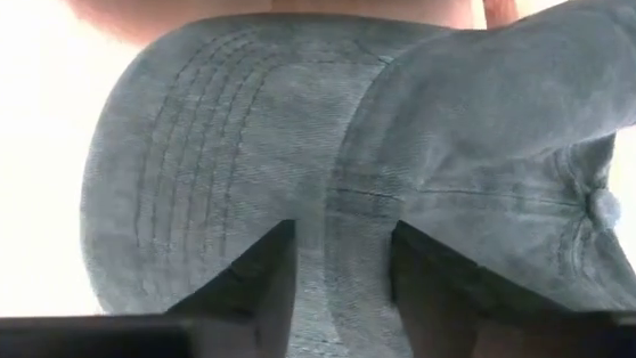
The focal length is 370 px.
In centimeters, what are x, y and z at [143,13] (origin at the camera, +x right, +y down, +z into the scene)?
(-7.1, -6.7, 14.6)

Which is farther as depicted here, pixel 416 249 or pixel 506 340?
pixel 416 249

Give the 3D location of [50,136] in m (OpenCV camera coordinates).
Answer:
(-0.103, -0.016, 0.139)

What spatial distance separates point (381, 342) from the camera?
0.111 m

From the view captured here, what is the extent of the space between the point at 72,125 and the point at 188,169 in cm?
6.0

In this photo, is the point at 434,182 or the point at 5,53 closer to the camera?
the point at 434,182

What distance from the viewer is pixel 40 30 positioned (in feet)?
0.460

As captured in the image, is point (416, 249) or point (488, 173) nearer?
point (416, 249)

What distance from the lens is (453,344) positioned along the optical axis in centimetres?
6.8

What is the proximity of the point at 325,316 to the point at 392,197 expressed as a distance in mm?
41

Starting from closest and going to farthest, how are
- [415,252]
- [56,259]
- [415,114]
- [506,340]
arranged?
1. [506,340]
2. [415,252]
3. [415,114]
4. [56,259]

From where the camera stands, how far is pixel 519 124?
10.8 centimetres

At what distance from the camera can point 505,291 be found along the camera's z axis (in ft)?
0.215

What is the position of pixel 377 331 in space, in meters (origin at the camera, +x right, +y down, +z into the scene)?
(0.018, 0.045, 0.110)

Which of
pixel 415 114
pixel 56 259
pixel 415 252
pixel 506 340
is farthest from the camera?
pixel 56 259

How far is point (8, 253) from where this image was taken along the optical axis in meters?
0.135

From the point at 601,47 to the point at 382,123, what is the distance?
69mm

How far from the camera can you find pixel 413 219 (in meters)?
0.107

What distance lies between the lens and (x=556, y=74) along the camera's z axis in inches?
4.24

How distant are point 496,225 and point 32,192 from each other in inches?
6.49

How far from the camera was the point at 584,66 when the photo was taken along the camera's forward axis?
0.356 ft

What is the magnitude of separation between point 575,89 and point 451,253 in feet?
0.223

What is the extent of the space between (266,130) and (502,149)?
71 millimetres
